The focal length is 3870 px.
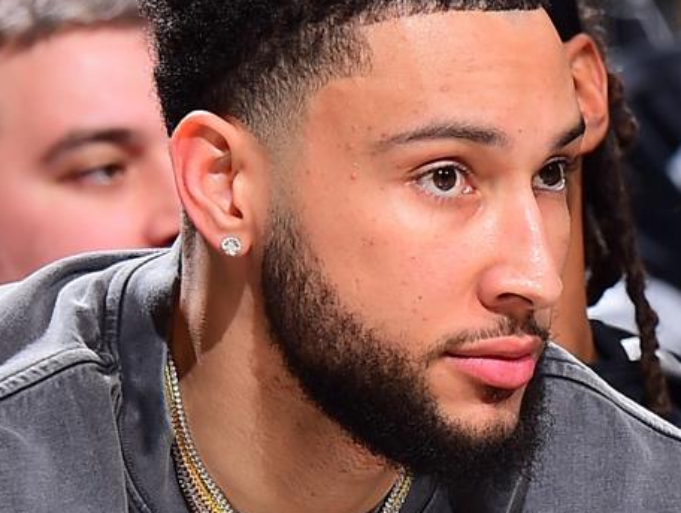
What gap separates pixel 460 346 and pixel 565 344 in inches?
28.4

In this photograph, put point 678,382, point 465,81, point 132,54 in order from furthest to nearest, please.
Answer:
point 132,54 > point 678,382 > point 465,81

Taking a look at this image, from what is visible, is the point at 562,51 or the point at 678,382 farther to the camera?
the point at 678,382

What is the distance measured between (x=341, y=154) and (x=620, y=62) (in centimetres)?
363

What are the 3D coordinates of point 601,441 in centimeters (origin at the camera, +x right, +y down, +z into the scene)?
(23, 17, 346)

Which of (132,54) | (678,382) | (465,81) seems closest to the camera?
(465,81)

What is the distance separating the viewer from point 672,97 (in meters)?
6.52

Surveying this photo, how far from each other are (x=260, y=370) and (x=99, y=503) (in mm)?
224

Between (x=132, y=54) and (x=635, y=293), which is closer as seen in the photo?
(x=635, y=293)

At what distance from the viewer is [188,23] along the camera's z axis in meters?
3.30

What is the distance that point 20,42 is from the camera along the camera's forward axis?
186 inches

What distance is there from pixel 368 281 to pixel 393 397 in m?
0.10

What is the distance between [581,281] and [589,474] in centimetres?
49

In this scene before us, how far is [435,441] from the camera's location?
3.16 m

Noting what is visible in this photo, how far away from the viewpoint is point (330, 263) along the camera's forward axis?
3.15 metres

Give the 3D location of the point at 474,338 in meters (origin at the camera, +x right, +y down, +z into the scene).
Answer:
(0.11, 0.07, 3.10)

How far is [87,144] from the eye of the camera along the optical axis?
4.59 meters

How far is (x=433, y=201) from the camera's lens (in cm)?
311

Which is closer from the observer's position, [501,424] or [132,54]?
[501,424]

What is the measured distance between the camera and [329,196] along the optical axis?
315cm

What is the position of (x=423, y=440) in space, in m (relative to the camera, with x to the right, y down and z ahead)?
(0.07, 0.15, 3.16)

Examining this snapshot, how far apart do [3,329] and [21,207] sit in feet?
4.23

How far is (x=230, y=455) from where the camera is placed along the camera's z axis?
3.36 m
